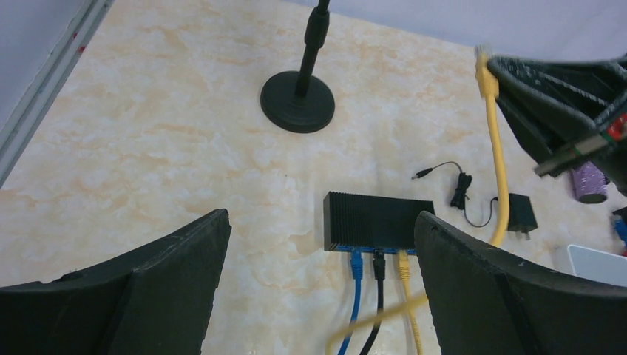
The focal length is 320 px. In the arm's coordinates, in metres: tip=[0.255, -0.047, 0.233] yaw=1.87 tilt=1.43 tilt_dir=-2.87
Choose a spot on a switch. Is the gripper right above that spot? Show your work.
Switch: pixel (377, 220)
Going straight down, the gripper lands at: (271, 304)
Error right in the picture ≈ 0.115 m
Error up in the picture ≈ 0.094 m
Picture right, in the arm's axes = (cos(yaw), sin(yaw)) = (cos(1.87), sin(1.87)) = (-0.295, 0.956)
Picture up, in the arm's axes = (-sin(yaw), cos(yaw)) = (-0.956, -0.295)
Move = error right * picture right + error up * picture up = 0.115 * (-0.295, 0.956) + 0.094 * (-0.956, -0.295) = (-0.124, 0.082) m
Goal = tip + move = (0.255, -0.047) + (-0.124, 0.082) = (0.131, 0.035) m
Length of the move = sqrt((-0.124)^2 + 0.082^2) = 0.149 m
Lined up (within 0.02 m)? 0.149 >= 0.02, so no
